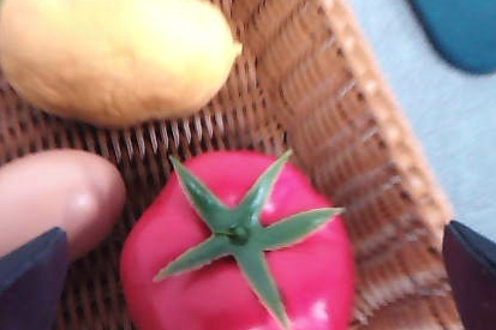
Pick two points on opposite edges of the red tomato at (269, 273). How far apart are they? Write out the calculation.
Real span ≈ 7.6 cm
Edge pixels: (120, 273), (354, 273)
Apparent span = 354 - 120 = 234 px
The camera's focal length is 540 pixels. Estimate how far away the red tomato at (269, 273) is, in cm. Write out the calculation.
Distance from the camera = focal length * real span / apparent span = 540 * 7.6 / 234 = 17.5 cm
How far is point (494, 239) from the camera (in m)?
0.257
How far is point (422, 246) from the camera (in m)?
0.194
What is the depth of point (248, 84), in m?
0.268
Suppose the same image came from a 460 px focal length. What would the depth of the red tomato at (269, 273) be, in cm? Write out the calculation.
Distance from the camera = focal length * real span / apparent span = 460 * 7.6 / 234 = 14.9 cm
